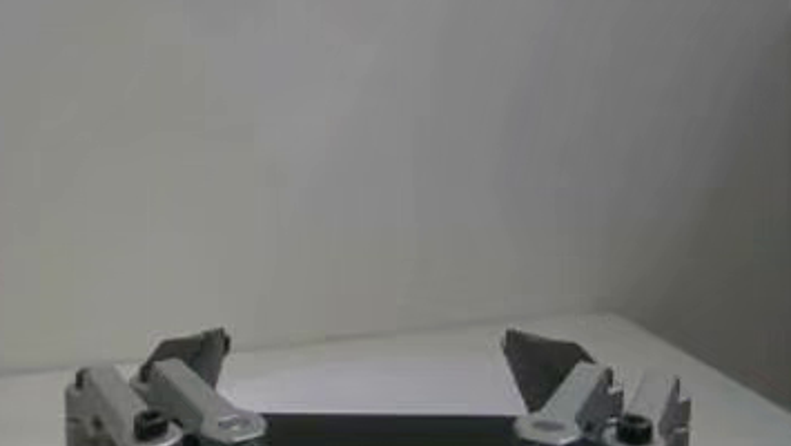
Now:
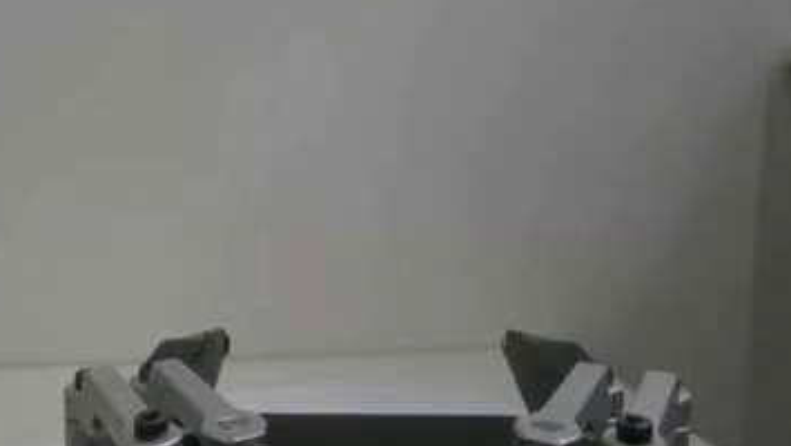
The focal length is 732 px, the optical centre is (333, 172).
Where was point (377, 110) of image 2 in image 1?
[399, 90]
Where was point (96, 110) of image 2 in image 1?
[128, 114]
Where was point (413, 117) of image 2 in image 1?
[434, 93]
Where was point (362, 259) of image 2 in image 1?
[396, 237]
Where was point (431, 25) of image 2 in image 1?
[444, 2]
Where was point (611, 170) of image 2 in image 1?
[638, 129]
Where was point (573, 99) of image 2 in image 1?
[594, 61]
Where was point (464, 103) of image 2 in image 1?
[484, 75]
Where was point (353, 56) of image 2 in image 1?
[370, 39]
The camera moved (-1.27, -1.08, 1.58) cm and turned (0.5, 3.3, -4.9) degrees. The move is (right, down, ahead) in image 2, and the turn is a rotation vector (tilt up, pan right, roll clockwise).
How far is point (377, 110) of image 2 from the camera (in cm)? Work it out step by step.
Same point in image 1: (399, 90)
Lens distortion: small
Without the rotation = (399, 90) rotated by (-0.5, -3.3, 4.9) degrees = (363, 101)
Shift in x = 363 − 377 = -14 px
Pixels from centre = 363 − 333 = 30 px
Depth = (focal length × move right − pixels from centre × move ahead) ÷ shift = (732 × (-1.27) − 30 × 1.58) ÷ (-14) = (-929.64 − 47.4) ÷ (-14) = -977.04 ÷ (-14) = 69.8 cm
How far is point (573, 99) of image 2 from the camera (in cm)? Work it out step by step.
Same point in image 1: (594, 61)
Lens distortion: small
Without the rotation = (594, 61) rotated by (-0.5, -3.3, 4.9) degrees = (555, 90)
Shift in x = 555 − 573 = -18 px
Pixels from centre = 555 − 333 = 222 px
Depth = (focal length × move right − pixels from centre × move ahead) ÷ shift = (732 × (-1.27) − 222 × 1.58) ÷ (-18) = (-929.64 − 350.76) ÷ (-18) = -1280.4 ÷ (-18) = 71.1 cm
